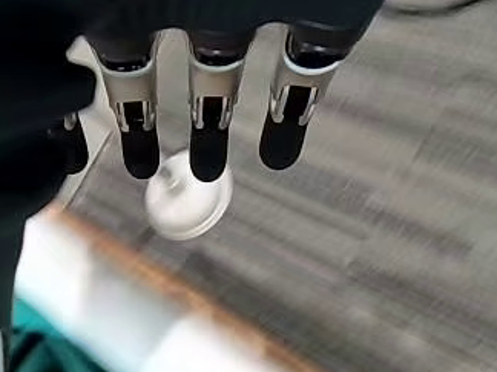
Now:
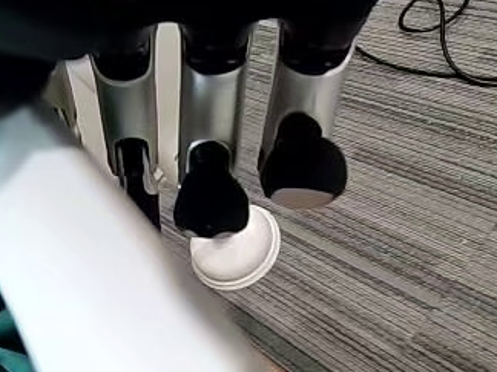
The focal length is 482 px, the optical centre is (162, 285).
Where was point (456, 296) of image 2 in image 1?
[383, 224]
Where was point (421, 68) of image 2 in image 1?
out of view
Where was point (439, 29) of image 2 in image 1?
out of view
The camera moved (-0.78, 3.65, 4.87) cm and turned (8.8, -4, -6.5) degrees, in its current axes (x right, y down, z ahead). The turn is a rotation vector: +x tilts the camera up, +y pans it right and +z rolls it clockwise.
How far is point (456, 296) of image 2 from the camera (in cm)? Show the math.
In image 1: (383, 224)
Lens distortion: small
Corrected for the turn = (383, 224) rotated by (-8.8, 4, 6.5) degrees = (426, 326)
Disparity in x = 426 - 456 = -30 px
Pixels from centre = 426 - 162 = 264 px
Depth = (focal length × move right - pixels from centre × move ahead) / disparity = (482 × (-0.78) - 264 × 4.87) / (-30) = (-375.96 - 1285.68) / (-30) = -1661.64 / (-30) = 55.4 cm
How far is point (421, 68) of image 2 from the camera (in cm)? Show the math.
In image 1: out of view, so can't triangulate
Depth ≈ 70.3 cm
